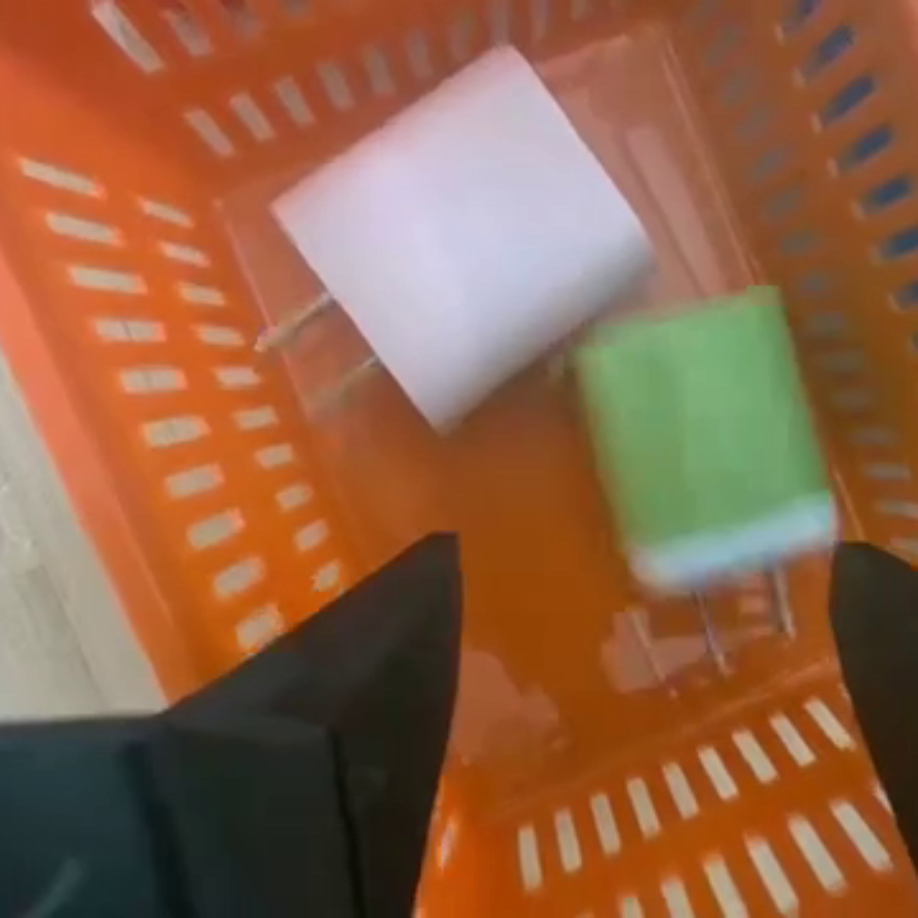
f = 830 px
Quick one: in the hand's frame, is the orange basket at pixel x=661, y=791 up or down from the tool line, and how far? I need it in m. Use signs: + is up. -0.049
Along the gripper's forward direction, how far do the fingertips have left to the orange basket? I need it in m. 0.019
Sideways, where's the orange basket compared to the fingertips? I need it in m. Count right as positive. +0.003
